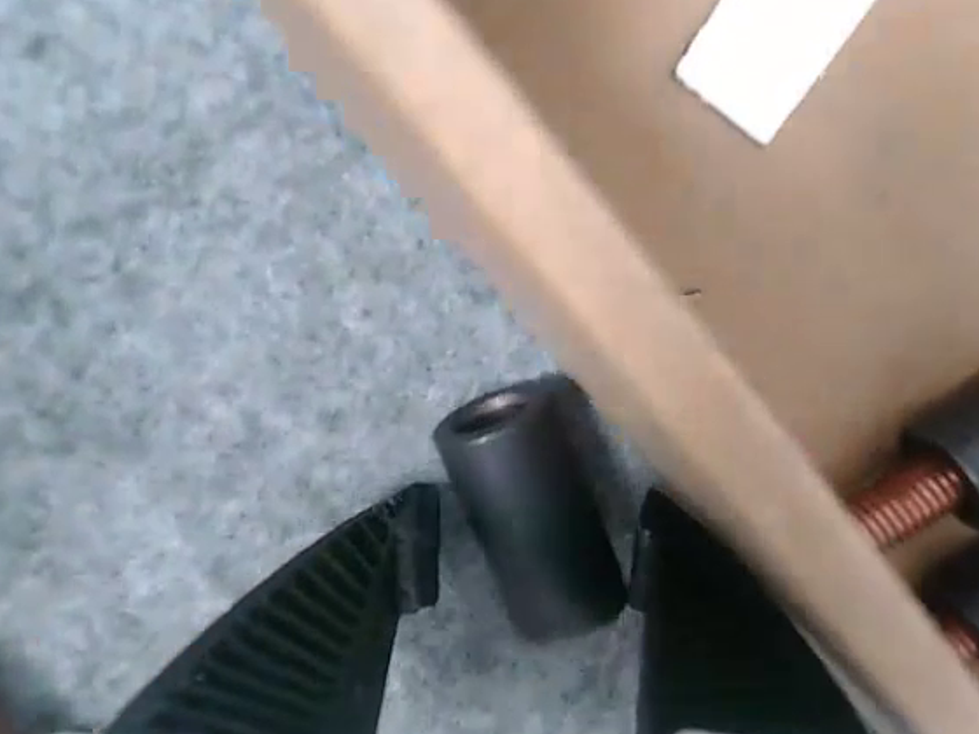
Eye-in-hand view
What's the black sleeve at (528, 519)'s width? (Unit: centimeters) 1.9
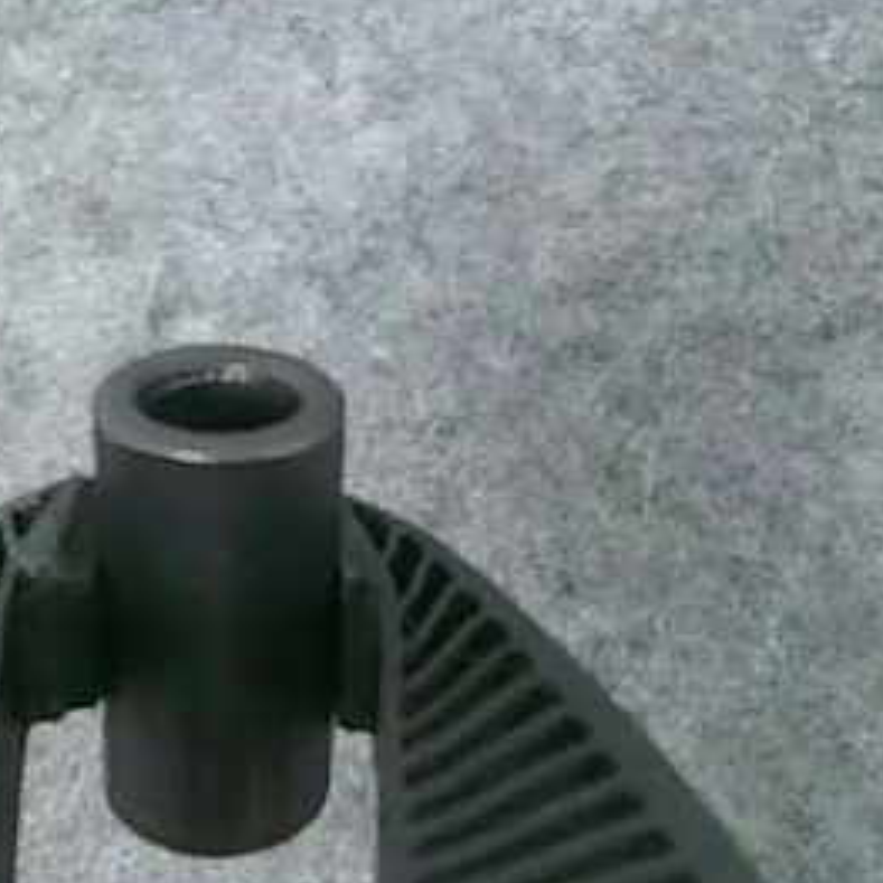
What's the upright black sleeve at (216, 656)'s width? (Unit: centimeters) 1.9
